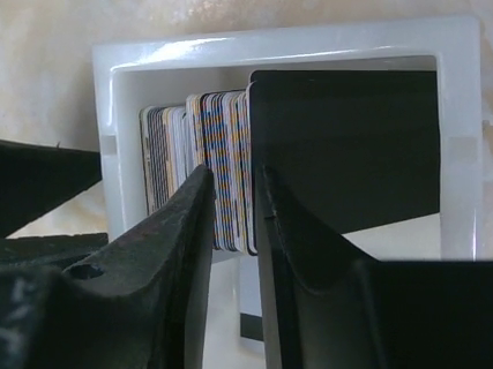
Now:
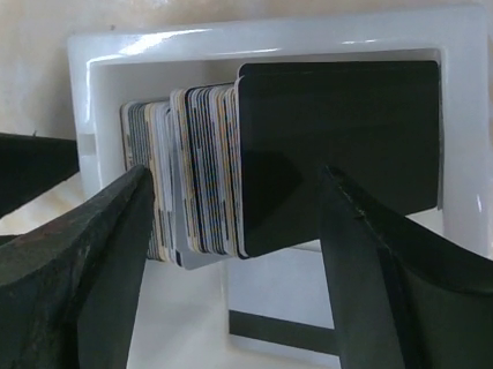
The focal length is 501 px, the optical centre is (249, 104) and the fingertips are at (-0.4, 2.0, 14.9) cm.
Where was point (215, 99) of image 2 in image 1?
[228, 104]
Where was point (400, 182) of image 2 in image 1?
[402, 182]
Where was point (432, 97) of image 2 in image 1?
[431, 105]
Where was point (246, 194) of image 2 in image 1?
[255, 193]
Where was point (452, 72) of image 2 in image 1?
[446, 77]
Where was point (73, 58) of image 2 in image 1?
[97, 65]
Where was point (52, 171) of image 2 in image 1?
[75, 180]
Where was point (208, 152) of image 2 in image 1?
[221, 154]
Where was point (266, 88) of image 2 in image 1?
[274, 94]
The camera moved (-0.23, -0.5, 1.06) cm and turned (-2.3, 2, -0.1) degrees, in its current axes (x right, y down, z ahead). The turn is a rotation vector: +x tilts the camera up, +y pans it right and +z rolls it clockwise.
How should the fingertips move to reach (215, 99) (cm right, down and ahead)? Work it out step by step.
Match in image 1: (228, 104)
Lens distortion: small
Corrected for the turn = (228, 104) rotated by (2.3, -2, 0.1) degrees = (210, 84)
Parallax in y = 84 − 99 = -15 px
Pixels from centre = 84 − 104 = -20 px
Depth = (focal length × move down − pixels from centre × move ahead) ÷ parallax = (501 × (-0.5) − (-20) × 1.06) ÷ (-15) = (-250.5 − (-21.2)) ÷ (-15) = -229.3 ÷ (-15) = 15.3 cm
Right of the camera = (x − centre x) × depth ÷ focal length = (215 − 249) × 15.3 ÷ 501 = -1.0 cm
Down from the camera = (y − centre y) × depth ÷ focal length = (99 − 104) × 15.3 ÷ 501 = -0.2 cm
Offset = (right, down, depth) − fingertips = (-1.0, -0.2, 15.3) − (-0.4, 2.0, 14.9) = (-0.6, -2.2, 0.4) cm
If I closed now, would that point be between the fingertips? no
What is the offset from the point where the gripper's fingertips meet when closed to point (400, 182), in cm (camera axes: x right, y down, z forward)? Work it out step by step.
Match in image 1: (402, 182)
Lens distortion: small
Corrected for the turn = (402, 182) rotated by (2.3, -2, 0.1) degrees = (382, 161)
Parallax in y = 161 − 182 = -21 px
Pixels from centre = 161 − 104 = 57 px
Depth = (focal length × move down − pixels from centre × move ahead) ÷ parallax = (501 × (-0.5) − 57 × 1.06) ÷ (-21) = (-250.5 − 60.42) ÷ (-21) = -310.92 ÷ (-21) = 14.8 cm
Right of the camera = (x − centre x) × depth ÷ focal length = (400 − 249) × 14.8 ÷ 501 = 4.5 cm
Down from the camera = (y − centre y) × depth ÷ focal length = (182 − 104) × 14.8 ÷ 501 = 2.3 cm
Offset = (right, down, depth) − fingertips = (4.5, 2.3, 14.8) − (-0.4, 2.0, 14.9) = (4.9, 0.3, -0.1) cm
If I closed now, would that point be between the fingertips? maybe
